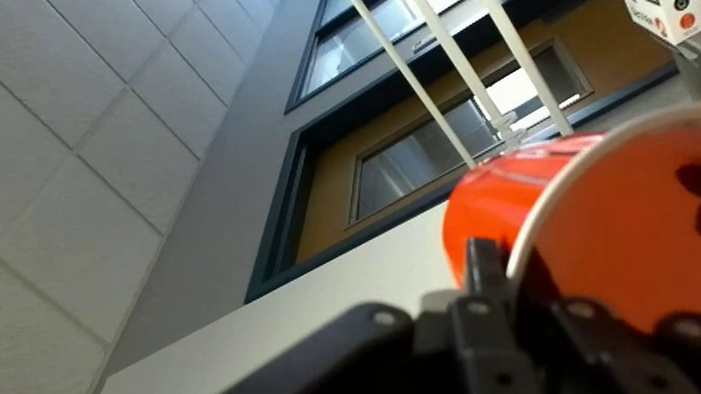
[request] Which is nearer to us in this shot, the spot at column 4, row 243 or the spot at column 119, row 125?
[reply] The spot at column 4, row 243.
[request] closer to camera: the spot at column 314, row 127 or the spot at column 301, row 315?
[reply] The spot at column 301, row 315.
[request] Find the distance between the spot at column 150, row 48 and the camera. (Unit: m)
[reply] Approx. 3.64 m.
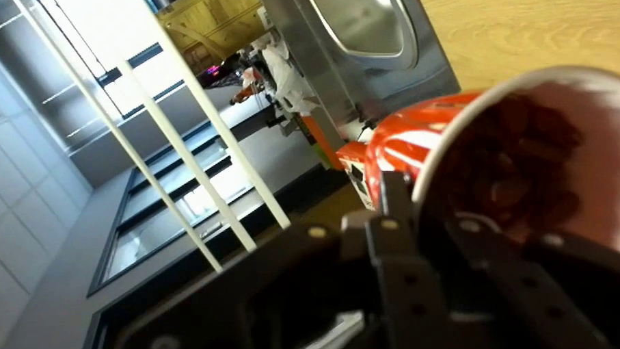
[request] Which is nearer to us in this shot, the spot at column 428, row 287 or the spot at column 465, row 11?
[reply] The spot at column 428, row 287.
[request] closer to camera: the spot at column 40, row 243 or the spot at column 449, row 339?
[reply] The spot at column 449, row 339.
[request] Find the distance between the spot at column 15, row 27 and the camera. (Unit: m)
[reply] Approx. 5.24 m.
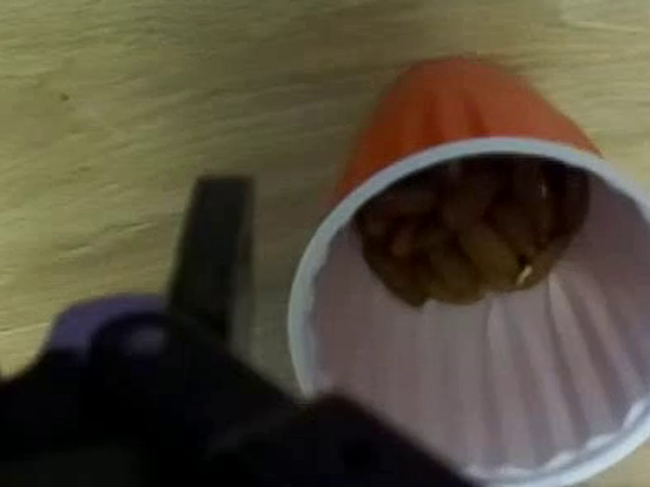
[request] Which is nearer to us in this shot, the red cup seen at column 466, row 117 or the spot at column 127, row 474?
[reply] The spot at column 127, row 474.
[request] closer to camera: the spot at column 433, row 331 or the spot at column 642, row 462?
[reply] The spot at column 433, row 331.
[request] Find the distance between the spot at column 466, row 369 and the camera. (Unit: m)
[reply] Approx. 0.36 m.
